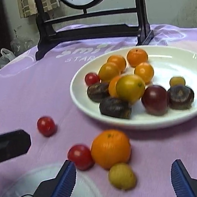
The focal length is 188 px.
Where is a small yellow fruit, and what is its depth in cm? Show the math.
Position in the image: (122, 176)
Edges: (111, 184), (133, 171)
Span in the image = sqrt((133 - 111)^2 + (184 - 171)^2) = 26 px
Real span: about 2.6 cm
Depth = focal length * real span / span in the image = 188 * 2.6 / 26 = 18.8 cm
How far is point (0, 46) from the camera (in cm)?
129.6
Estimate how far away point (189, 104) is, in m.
0.255
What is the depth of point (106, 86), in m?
0.298
